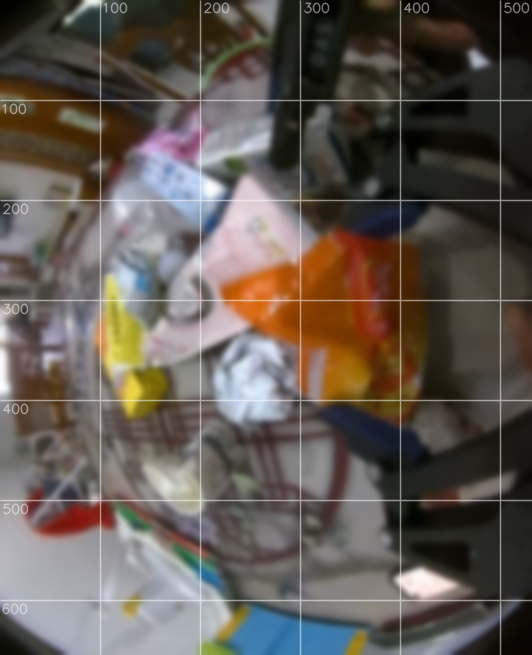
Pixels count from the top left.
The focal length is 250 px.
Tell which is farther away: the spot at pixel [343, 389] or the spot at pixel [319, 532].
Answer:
the spot at pixel [319, 532]
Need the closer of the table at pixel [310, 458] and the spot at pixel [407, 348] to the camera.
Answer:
the spot at pixel [407, 348]
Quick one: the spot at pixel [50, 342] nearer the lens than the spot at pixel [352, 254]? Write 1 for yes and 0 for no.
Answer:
0
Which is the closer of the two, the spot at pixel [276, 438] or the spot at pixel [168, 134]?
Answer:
the spot at pixel [276, 438]
